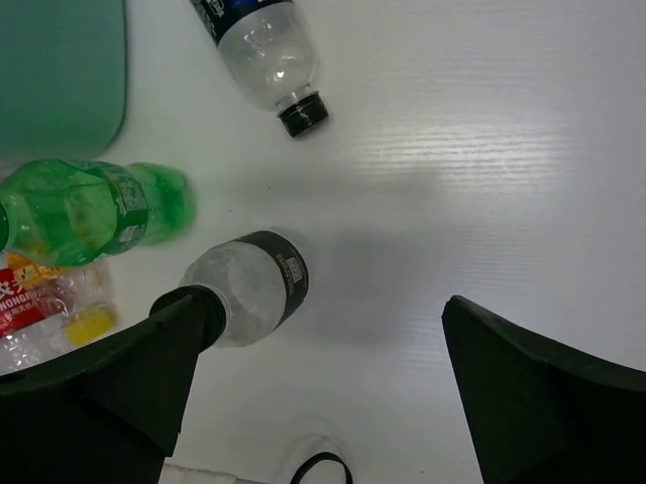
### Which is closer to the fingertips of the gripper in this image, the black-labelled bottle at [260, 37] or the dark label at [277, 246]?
The dark label

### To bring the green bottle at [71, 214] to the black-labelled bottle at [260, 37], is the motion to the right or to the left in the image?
Right

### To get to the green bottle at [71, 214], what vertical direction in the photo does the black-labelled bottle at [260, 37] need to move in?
Down

